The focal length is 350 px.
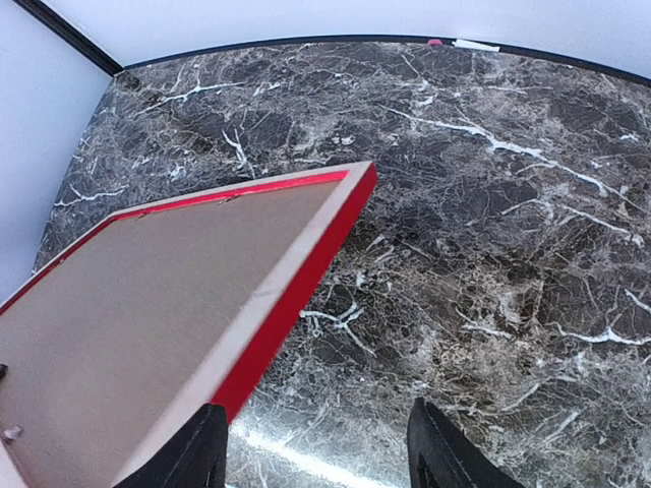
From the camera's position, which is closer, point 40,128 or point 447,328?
point 447,328

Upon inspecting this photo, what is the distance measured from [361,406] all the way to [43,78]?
0.891m

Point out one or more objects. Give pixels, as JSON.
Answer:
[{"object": "brown backing board", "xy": [132, 315]}]

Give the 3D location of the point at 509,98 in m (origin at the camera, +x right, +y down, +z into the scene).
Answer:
(0.224, -0.171, 0.338)

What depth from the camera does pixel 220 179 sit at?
450 millimetres

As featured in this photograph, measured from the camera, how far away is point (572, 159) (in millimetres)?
296

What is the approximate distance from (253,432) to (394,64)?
1.563 ft

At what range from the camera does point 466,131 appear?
34.7 centimetres

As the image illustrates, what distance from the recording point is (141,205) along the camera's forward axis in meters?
0.467

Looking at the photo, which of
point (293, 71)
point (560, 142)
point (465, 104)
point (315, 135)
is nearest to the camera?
point (560, 142)

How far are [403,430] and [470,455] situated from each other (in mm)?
271

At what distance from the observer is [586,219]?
0.278m

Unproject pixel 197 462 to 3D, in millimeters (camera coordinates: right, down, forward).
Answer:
(-28, 51, 68)

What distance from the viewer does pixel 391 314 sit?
12.91 inches

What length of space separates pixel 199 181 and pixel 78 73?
55.8 centimetres

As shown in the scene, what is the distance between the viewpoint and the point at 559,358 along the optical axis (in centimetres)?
25.7

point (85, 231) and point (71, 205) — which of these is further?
point (71, 205)

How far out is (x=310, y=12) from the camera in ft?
1.437
